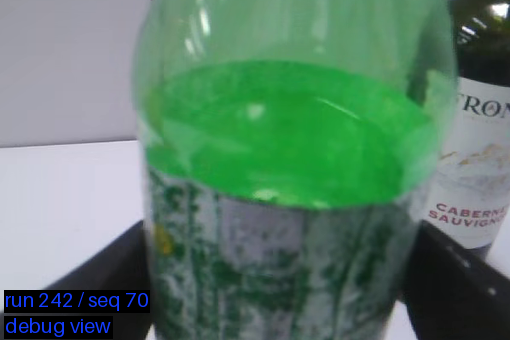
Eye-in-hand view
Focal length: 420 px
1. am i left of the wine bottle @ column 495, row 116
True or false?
true
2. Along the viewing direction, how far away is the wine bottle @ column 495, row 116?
Roughly 7.0in from the viewpoint.
